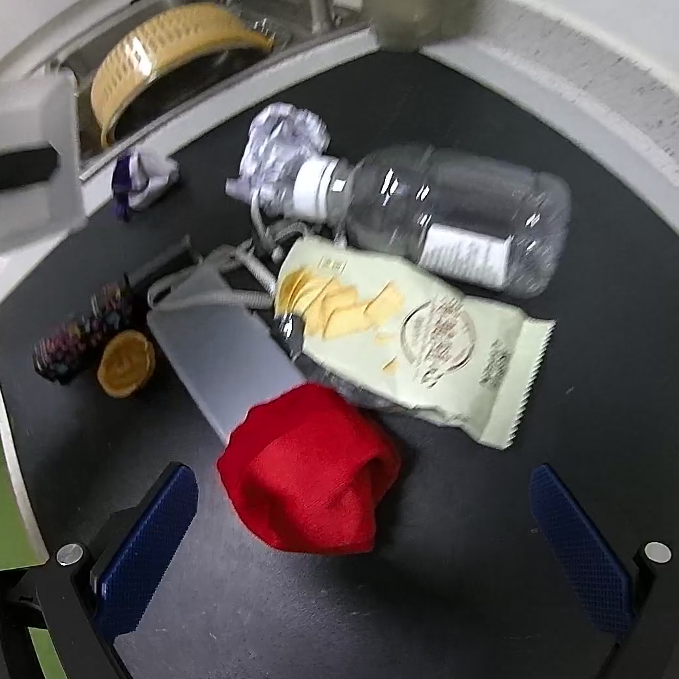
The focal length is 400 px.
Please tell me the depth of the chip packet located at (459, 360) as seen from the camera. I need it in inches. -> approx. 6.2 in
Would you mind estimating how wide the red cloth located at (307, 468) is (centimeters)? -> approx. 6.1 cm
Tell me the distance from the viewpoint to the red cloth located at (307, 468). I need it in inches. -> approx. 5.0 in
